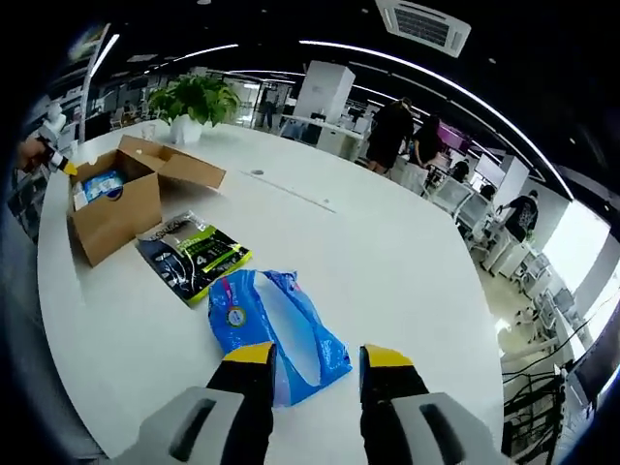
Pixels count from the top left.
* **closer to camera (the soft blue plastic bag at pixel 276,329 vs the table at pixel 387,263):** soft blue plastic bag
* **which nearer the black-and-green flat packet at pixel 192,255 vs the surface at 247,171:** black-and-green flat packet at pixel 192,255
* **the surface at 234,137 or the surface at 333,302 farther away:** surface at 234,137
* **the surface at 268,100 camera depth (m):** 4.830
